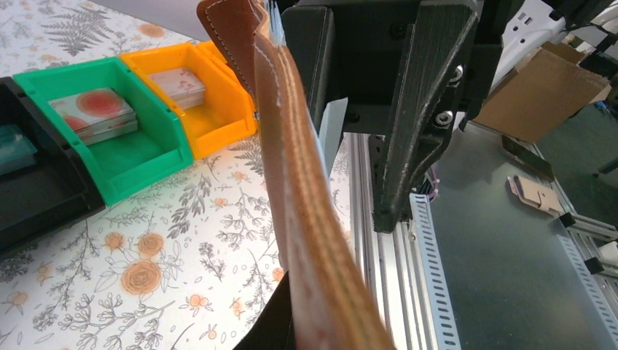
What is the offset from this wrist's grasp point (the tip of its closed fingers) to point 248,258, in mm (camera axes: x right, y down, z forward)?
(-82, 76, 316)

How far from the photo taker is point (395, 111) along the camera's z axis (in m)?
0.101

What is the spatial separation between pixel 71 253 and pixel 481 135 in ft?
2.950

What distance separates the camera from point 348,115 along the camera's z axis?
165 millimetres

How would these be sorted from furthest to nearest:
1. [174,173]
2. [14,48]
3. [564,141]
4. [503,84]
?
[564,141], [503,84], [14,48], [174,173]

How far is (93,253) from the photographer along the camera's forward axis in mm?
350

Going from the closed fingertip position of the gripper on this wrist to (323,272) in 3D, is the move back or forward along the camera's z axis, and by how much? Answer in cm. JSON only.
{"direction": "back", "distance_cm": 4.1}

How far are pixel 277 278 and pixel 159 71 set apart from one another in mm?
367

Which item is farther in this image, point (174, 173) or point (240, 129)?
point (240, 129)

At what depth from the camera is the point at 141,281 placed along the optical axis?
350 mm

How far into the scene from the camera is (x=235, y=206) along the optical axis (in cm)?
45.1

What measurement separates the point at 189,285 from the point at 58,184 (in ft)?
0.666

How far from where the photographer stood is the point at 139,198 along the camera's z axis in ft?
1.337

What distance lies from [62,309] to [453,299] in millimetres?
504

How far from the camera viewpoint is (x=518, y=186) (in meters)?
0.730

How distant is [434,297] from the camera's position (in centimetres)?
47.4

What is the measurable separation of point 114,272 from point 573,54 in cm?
107.8

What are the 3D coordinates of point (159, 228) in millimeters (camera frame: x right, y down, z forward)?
(-190, 68, 394)

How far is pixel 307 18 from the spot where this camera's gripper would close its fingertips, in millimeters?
99

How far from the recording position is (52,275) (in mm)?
323

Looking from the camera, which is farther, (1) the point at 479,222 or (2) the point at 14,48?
(1) the point at 479,222

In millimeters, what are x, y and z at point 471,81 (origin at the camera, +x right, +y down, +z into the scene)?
(71, -41, 139)

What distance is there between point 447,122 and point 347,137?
1.678ft

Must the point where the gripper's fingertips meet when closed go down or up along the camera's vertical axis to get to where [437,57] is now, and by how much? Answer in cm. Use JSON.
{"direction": "up", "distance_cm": 7.3}

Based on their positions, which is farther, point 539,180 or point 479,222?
point 539,180

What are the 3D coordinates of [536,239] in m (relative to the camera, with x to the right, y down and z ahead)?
(0.470, 0.136, 0.650)

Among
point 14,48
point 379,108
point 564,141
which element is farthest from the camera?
point 564,141
